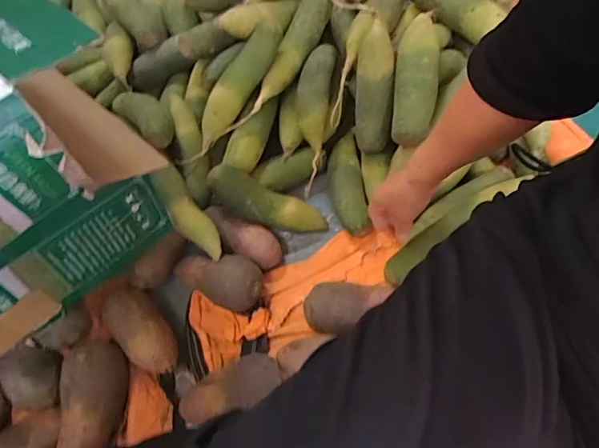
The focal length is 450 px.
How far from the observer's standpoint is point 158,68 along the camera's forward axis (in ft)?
2.670

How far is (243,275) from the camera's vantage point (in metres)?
0.649

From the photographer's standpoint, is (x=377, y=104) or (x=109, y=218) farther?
(x=377, y=104)

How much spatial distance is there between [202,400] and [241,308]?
0.143 m

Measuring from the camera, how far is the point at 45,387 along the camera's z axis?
0.603m

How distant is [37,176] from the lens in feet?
1.336

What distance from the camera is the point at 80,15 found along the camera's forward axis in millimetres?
973

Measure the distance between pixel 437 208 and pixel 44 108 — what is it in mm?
526

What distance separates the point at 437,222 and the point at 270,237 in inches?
9.73

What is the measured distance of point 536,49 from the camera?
1.024 feet

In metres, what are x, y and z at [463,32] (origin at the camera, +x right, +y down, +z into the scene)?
(0.275, -0.322, 0.761)

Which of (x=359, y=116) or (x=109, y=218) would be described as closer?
(x=109, y=218)

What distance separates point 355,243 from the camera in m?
0.726

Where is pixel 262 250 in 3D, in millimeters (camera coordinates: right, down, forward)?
(-56, 39, 679)

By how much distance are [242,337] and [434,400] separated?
1.443 feet

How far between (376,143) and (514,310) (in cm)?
44.6

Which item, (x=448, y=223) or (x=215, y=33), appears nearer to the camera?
(x=448, y=223)

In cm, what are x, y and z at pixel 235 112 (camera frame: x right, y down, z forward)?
(-10.3, -18.2, 73.6)

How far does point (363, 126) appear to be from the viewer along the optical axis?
0.698m

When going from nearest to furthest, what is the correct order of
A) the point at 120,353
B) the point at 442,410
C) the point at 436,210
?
the point at 442,410
the point at 120,353
the point at 436,210

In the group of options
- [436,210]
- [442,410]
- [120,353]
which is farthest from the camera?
[436,210]

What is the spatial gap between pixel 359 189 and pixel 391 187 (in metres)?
0.161

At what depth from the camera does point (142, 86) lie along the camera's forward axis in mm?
852
